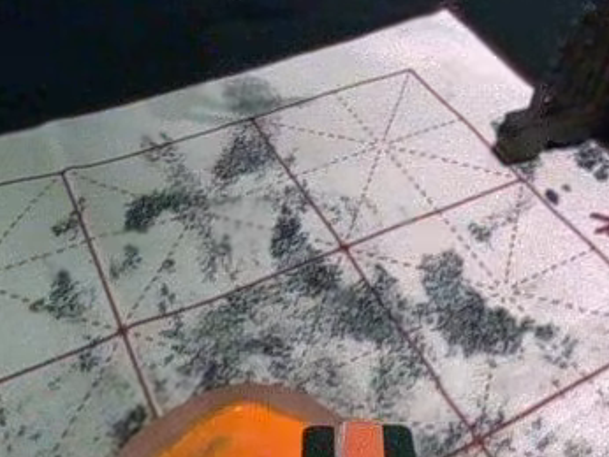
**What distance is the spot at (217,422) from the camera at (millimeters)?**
Roughly 232 mm.

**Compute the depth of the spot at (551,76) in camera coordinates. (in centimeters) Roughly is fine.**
Roughly 31 cm.

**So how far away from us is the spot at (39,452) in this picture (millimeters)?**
Roughly 241 mm.

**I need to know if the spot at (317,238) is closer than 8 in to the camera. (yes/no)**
No.

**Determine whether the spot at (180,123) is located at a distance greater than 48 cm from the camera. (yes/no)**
No.

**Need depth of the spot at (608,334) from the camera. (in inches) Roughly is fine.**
Roughly 11 in.

